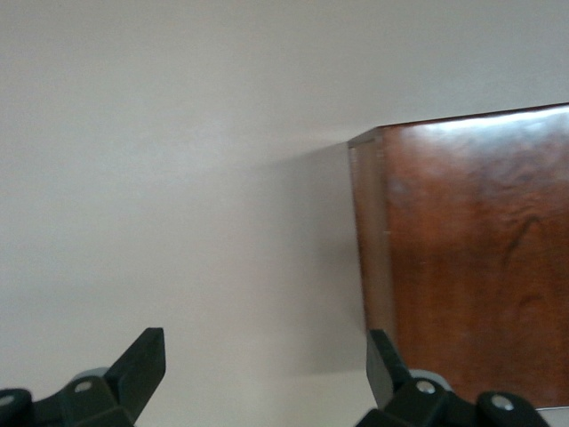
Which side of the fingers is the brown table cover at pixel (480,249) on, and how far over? Right by 0.221 m.
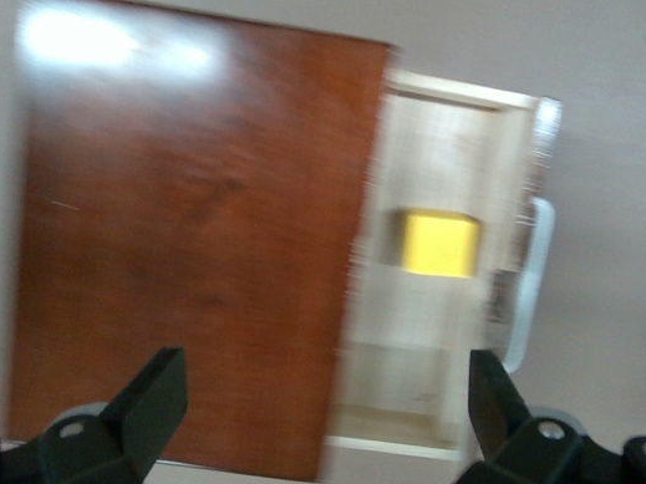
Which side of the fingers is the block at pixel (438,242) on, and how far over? Right by 0.078 m.
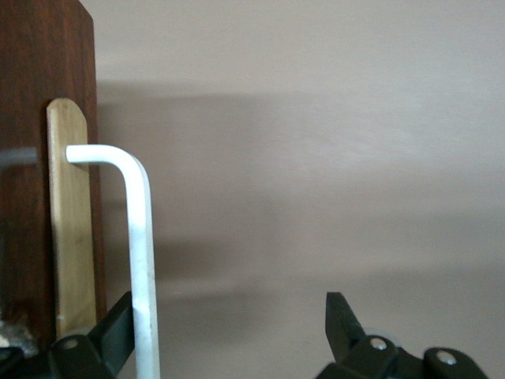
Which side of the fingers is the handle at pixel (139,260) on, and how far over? Left by 0.039 m.
